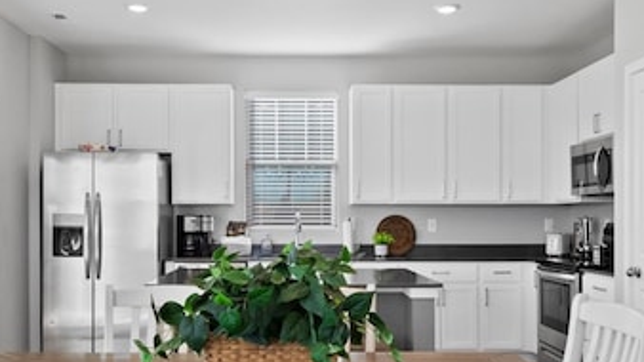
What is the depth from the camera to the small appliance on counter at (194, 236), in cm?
603.5
